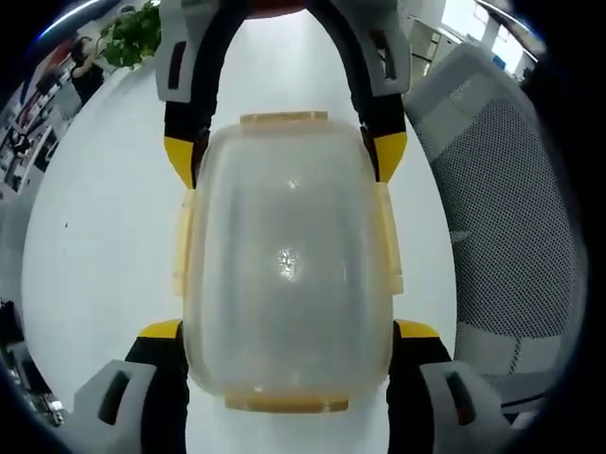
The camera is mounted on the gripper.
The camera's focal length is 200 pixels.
(1) Which object, the spot at pixel 448,270 or the spot at pixel 360,89, has more distance to the camera? Use a full sentence.
Solution: Depth comparison of the spot at pixel 448,270 and the spot at pixel 360,89: the farther is the spot at pixel 448,270.
(2) Check whether the distance from the camera to the spot at pixel 430,184 exceeds 100 mm.
Solution: Yes.
(3) When you look at this picture and think about how far things are from the camera, which would you say is nearer, the spot at pixel 416,252 or the spot at pixel 356,81? Use a full sentence.
Solution: Weighing the spot at pixel 416,252 against the spot at pixel 356,81 for camera distance, the nearer is the spot at pixel 356,81.
(4) How far does the spot at pixel 132,158 lie from the point of view of this shot? Use mm. Use a full sentence.
Solution: The spot at pixel 132,158 appears at a camera distance of 215 mm.
(5) Give an estimate of the distance between the spot at pixel 173,221 and the spot at pixel 356,81. Use mm. Use a full sentence.
Solution: The direct distance between the spot at pixel 173,221 and the spot at pixel 356,81 works out to 198 mm.
(6) What's the z-distance of the spot at pixel 173,221 from the camera? Use mm. Use a full sentence.
Solution: The z-distance from the camera to the spot at pixel 173,221 is 180 mm.
(7) How long would a straight line from the spot at pixel 430,184 to the spot at pixel 132,158 be? Use mm. Use a full sentence.
Solution: The distance separating the spot at pixel 430,184 and the spot at pixel 132,158 is roughly 410 mm.
